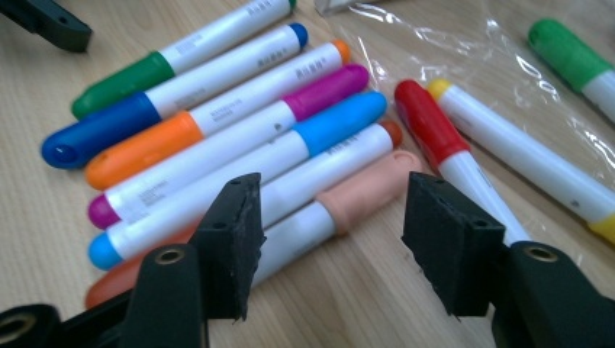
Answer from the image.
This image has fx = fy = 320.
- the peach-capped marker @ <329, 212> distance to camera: 0.118 meters
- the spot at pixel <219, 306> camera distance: 0.069 meters
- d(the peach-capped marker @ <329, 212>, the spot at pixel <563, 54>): 0.159 meters
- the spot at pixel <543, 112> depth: 0.164 meters
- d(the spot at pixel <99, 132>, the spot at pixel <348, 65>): 0.115 meters
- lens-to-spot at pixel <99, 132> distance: 0.130 meters
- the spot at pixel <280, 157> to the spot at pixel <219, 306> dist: 0.070 meters
